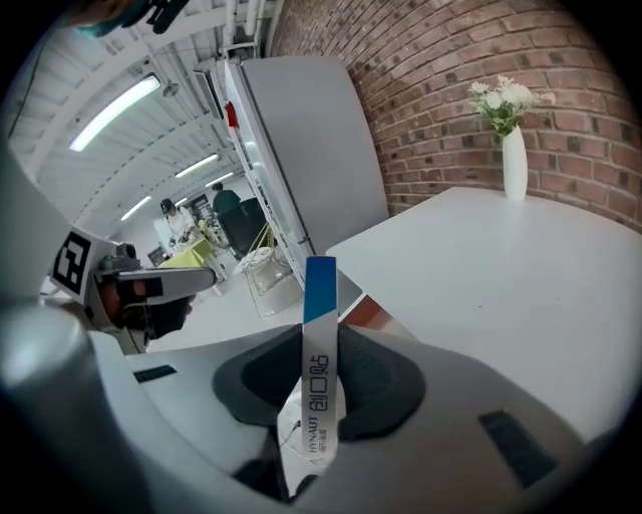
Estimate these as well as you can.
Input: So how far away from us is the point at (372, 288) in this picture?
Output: The range from the camera to the point at (372, 288) is 209 millimetres.
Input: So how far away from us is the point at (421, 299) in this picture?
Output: The range from the camera to the point at (421, 299) is 166 millimetres.
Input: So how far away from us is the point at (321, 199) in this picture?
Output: The range from the camera to the point at (321, 199) is 618 millimetres.
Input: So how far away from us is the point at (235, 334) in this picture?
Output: The range from the camera to the point at (235, 334) is 1230 millimetres.
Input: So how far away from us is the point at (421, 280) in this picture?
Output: The range from the camera to the point at (421, 280) is 191 millimetres.
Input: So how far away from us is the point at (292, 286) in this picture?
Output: The range from the camera to the point at (292, 286) is 1593 millimetres.
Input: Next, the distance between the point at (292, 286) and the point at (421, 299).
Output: The actual distance between the point at (292, 286) and the point at (421, 299) is close to 1520 millimetres.
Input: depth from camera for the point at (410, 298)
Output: From the viewpoint of this photo, the point at (410, 298) is 174 millimetres away.
